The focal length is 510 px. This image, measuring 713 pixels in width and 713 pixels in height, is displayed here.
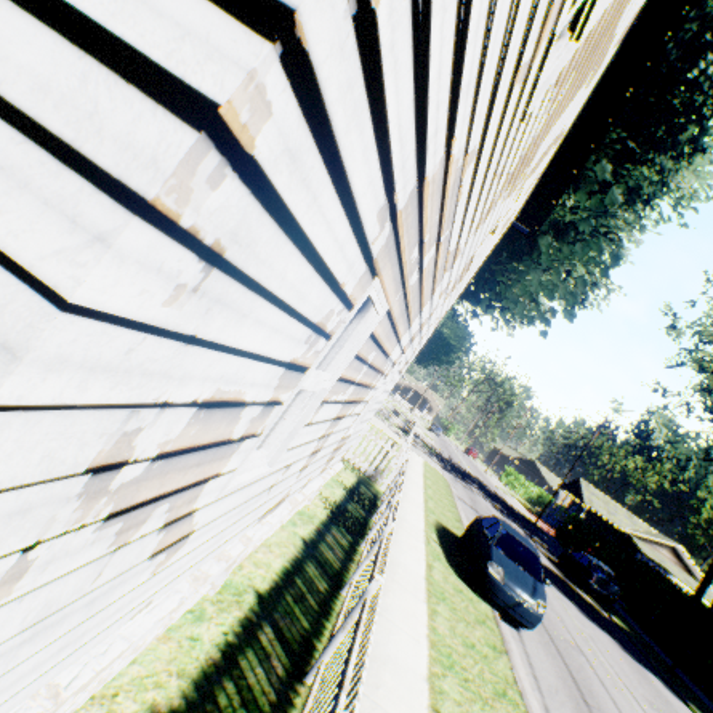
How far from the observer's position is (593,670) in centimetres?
1315

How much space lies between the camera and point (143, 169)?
40.5 inches

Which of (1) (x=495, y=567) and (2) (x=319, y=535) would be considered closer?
(2) (x=319, y=535)

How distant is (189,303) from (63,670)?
7.35 feet

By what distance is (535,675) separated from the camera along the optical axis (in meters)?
10.2

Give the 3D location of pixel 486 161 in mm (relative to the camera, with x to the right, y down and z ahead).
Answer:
(1007, -1498, 3796)

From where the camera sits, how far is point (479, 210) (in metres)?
5.27

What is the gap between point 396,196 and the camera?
7.81ft

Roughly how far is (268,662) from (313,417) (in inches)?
118

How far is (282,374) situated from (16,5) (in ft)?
5.82

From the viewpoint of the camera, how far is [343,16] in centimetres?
115

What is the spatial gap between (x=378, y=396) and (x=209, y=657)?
15.8 feet

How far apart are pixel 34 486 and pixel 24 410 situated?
32 cm

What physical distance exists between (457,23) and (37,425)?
1.74 meters

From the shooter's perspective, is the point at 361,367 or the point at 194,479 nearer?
the point at 194,479

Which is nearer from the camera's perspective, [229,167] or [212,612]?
[229,167]

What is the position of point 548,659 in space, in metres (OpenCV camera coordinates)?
(4.49, 6.98, 11.64)

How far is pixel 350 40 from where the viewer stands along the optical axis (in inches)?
48.7

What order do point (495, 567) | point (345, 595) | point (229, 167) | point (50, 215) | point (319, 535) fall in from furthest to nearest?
point (495, 567) > point (319, 535) > point (345, 595) > point (229, 167) > point (50, 215)

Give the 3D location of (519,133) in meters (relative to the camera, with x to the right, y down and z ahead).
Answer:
(1.47, -1.98, 4.37)

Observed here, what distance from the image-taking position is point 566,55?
4.03 metres

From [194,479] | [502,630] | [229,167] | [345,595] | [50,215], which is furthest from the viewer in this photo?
[502,630]

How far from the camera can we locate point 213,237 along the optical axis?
1295 millimetres
